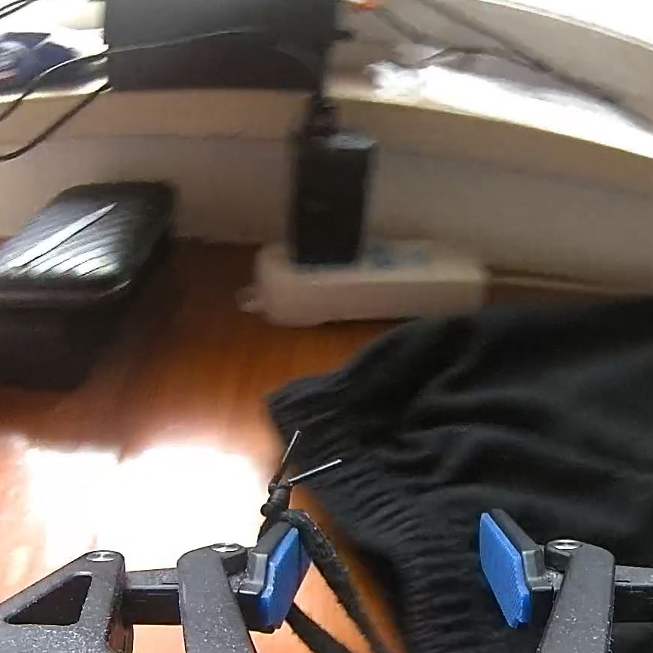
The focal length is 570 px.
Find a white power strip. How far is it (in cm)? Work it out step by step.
Pixel: (398, 278)
Edge pixels: (254, 286), (487, 279)
Apparent size = √((487 - 254)² + (286 - 279)²) = 233 px
Real size ≈ 12.9 cm
Distance from the camera = focal length × real size / apparent size = 570 × 12.9 / 233 = 31.6 cm
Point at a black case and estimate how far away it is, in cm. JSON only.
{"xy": [54, 292], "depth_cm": 20.6}
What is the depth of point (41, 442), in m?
0.204
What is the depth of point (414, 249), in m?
0.327
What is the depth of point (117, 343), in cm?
25.9
